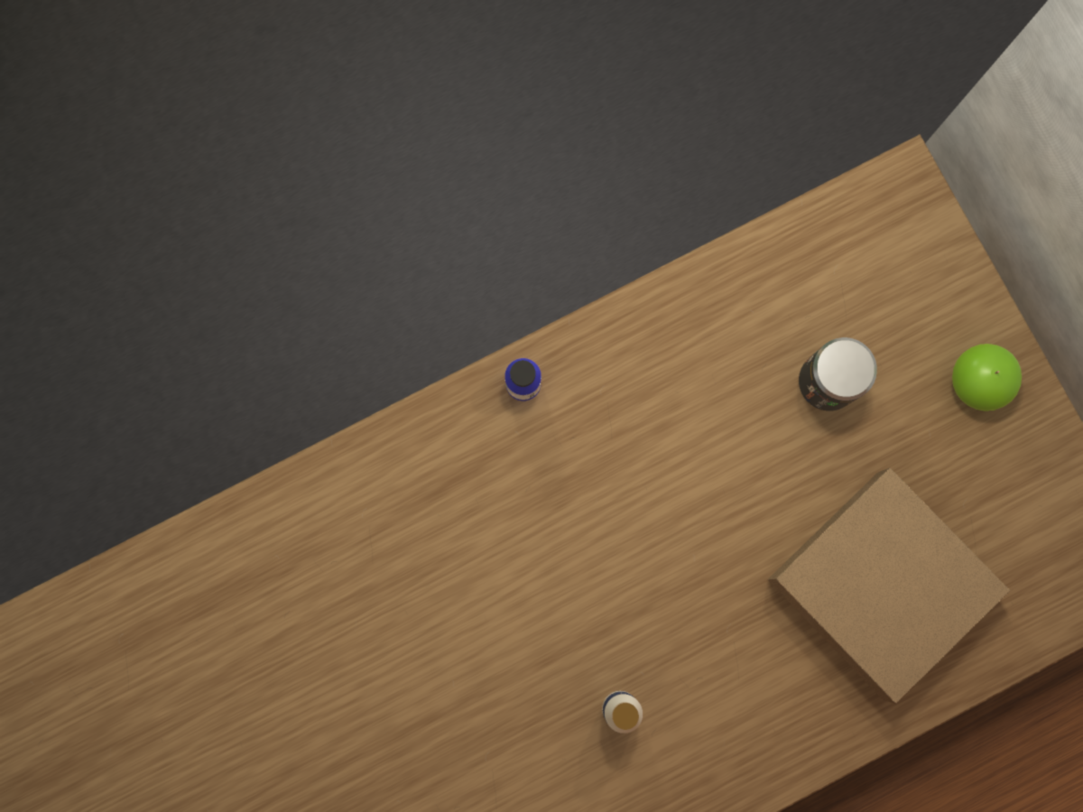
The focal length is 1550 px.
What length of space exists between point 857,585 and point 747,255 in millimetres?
427

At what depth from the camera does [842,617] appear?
1.800 meters

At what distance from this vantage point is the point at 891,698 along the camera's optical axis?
178.9 centimetres

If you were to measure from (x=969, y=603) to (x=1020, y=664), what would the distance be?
126 millimetres

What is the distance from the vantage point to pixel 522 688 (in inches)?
73.05

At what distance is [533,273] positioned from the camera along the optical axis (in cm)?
273.1

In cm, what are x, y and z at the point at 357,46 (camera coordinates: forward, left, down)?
(278.1, 33.0, -64.6)

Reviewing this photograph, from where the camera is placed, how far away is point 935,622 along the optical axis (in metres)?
1.799

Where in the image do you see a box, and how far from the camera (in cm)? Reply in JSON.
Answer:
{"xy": [888, 585], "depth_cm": 180.4}

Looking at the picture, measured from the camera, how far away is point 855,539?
5.941ft

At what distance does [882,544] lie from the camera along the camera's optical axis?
1810 mm

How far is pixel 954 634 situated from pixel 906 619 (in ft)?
0.190

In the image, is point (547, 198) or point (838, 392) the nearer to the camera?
point (838, 392)

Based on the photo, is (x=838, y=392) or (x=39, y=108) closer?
(x=838, y=392)

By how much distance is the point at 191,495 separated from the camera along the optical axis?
2.681 m

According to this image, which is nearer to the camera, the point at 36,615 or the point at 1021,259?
the point at 36,615

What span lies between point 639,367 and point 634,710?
422 millimetres

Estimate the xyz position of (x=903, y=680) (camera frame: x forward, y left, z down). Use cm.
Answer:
(179.1, -41.9, 31.8)
